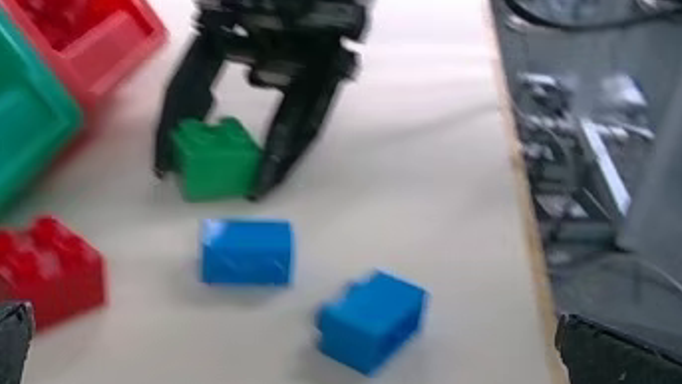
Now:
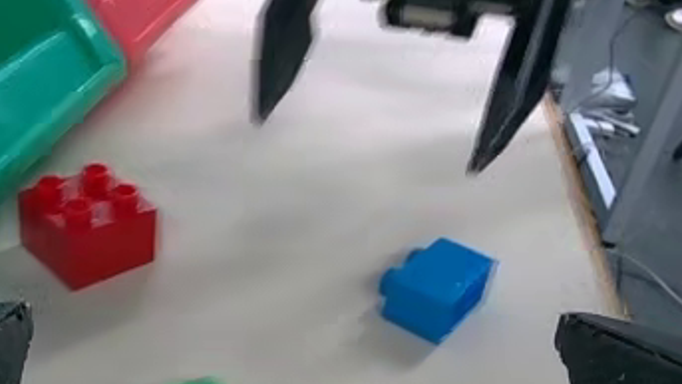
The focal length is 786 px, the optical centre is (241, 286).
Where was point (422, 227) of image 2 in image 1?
[365, 260]
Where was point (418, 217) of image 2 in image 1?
[366, 250]
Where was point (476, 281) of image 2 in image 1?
[408, 312]
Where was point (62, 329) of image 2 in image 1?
hidden
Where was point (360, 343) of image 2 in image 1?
[296, 376]
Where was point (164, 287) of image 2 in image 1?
[112, 330]
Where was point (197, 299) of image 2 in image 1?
[143, 341]
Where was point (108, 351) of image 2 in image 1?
out of view
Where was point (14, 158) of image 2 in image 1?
out of view
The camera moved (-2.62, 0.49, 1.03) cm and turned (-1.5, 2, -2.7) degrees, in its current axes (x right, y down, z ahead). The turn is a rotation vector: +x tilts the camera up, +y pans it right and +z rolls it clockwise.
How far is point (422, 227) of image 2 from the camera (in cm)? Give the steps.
Match in image 1: (365, 260)
Lens distortion: small
Without the rotation = (365, 260) rotated by (1.5, -2, 2.7) degrees = (339, 245)
Shift in x = 339 - 422 = -83 px
Pixels from centre = 339 - 241 = 98 px
Depth = (focal length * move right - pixels from centre * move ahead) / shift = (786 * (-2.62) - 98 * 1.03) / (-83) = (-2059.32 - 100.94) / (-83) = -2160.26 / (-83) = 26.0 cm
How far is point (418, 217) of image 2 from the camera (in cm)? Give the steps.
Match in image 1: (366, 250)
Lens distortion: small
Without the rotation = (366, 250) rotated by (1.5, -2, 2.7) degrees = (340, 235)
Shift in x = 340 - 418 = -78 px
Pixels from centre = 340 - 241 = 99 px
Depth = (focal length * move right - pixels from centre * move ahead) / shift = (786 * (-2.62) - 99 * 1.03) / (-78) = (-2059.32 - 101.97) / (-78) = -2161.29 / (-78) = 27.7 cm
